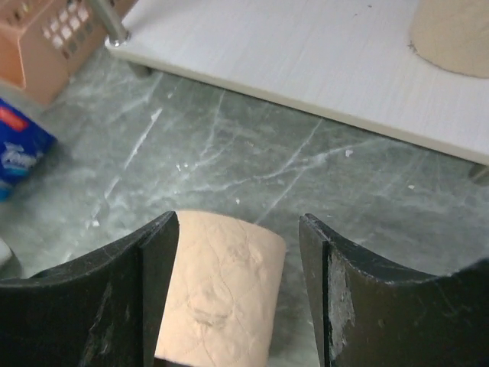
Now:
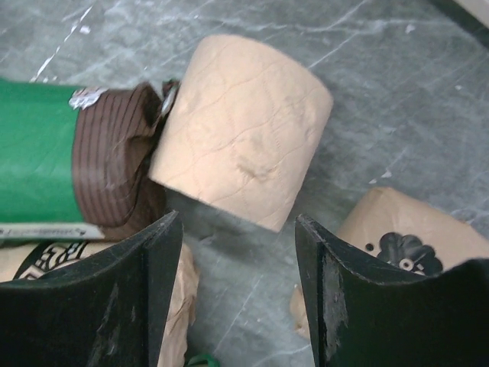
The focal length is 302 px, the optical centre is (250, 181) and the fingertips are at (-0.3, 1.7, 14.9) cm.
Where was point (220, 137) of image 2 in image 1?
[177, 296]
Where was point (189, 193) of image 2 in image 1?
[156, 354]
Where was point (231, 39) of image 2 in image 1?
[180, 213]
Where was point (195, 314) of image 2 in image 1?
out of view
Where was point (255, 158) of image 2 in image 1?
[209, 308]
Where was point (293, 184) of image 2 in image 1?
[257, 322]
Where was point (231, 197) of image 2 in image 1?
[193, 350]
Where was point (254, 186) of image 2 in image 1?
[213, 335]
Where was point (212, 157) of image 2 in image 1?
[172, 315]
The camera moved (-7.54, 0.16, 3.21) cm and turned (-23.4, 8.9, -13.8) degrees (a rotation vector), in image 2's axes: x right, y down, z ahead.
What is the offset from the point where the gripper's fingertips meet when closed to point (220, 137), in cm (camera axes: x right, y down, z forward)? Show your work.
Same point in image 1: (177, 296)
Lens distortion: small
Without the rotation = (177, 296) rotated by (23.4, -8.9, 13.8) degrees = (119, 145)
Disparity in x = 119 − 220 = -101 px
Pixels from centre = 119 − 250 = -131 px
Depth = (focal length × move right − pixels from centre × move ahead) ÷ disparity = (302 × (-7.54) − (-131) × 3.21) ÷ (-101) = (-2277.08 − (-420.51)) ÷ (-101) = -1856.57 ÷ (-101) = 18.4 cm
Right of the camera = (x − centre x) × depth ÷ focal length = (220 − 250) × 18.4 ÷ 302 = -1.8 cm
Down from the camera = (y − centre y) × depth ÷ focal length = (137 − 181) × 18.4 ÷ 302 = -2.7 cm
Offset = (right, down, depth) − fingertips = (-1.8, -2.7, 18.4) − (-0.3, 1.7, 14.9) = (-1.5, -4.4, 3.5) cm
Between the fingers? no
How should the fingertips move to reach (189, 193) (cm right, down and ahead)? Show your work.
Same point in image 1: (156, 354)
Lens distortion: small
Without the rotation = (156, 354) rotated by (23.4, -8.9, 13.8) degrees = (93, 192)
Disparity in x = 93 − 189 = -96 px
Pixels from centre = 93 − 250 = -157 px
Depth = (focal length × move right − pixels from centre × move ahead) ÷ disparity = (302 × (-7.54) − (-157) × 3.21) ÷ (-96) = (-2277.08 − (-503.97)) ÷ (-96) = -1773.11 ÷ (-96) = 18.5 cm
Right of the camera = (x − centre x) × depth ÷ focal length = (189 − 250) × 18.5 ÷ 302 = -3.7 cm
Down from the camera = (y − centre y) × depth ÷ focal length = (193 − 181) × 18.5 ÷ 302 = 0.7 cm
Offset = (right, down, depth) − fingertips = (-3.7, 0.7, 18.5) − (-0.3, 1.7, 14.9) = (-3.4, -1.0, 3.6) cm
Between the fingers? no
